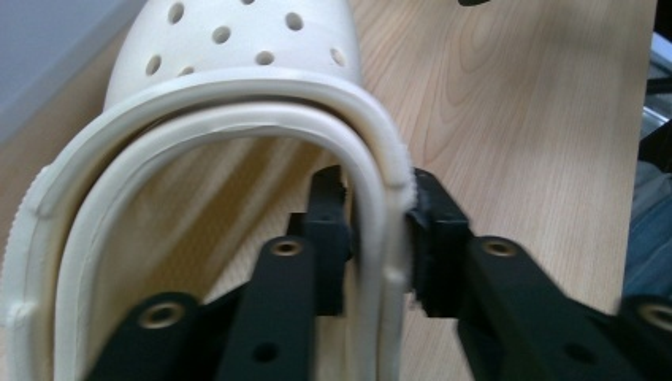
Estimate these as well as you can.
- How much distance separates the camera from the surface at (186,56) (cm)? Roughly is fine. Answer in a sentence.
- In this image, the depth of the surface at (186,56) is roughly 9 centimetres.
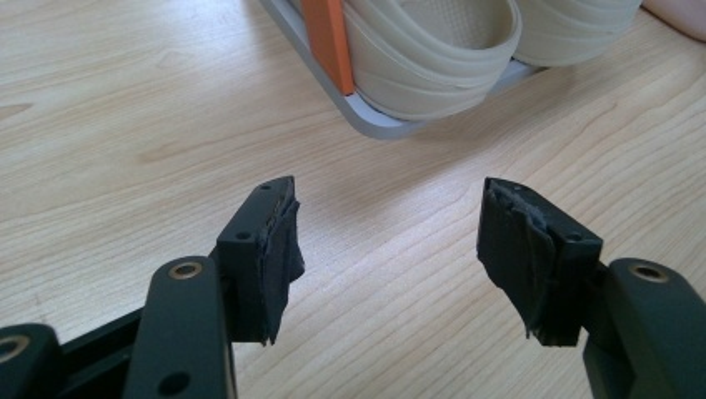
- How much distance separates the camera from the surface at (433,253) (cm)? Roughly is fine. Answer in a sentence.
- In this image, the depth of the surface at (433,253) is roughly 19 centimetres.
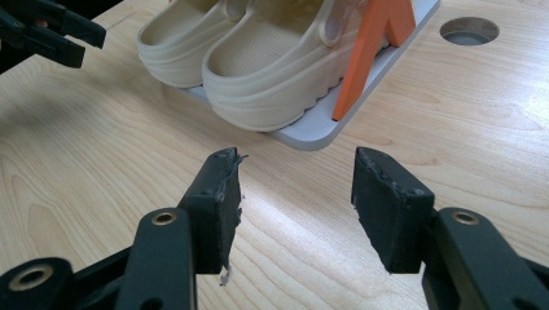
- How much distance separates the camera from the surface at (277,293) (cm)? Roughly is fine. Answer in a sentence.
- In this image, the depth of the surface at (277,293) is roughly 17 centimetres.
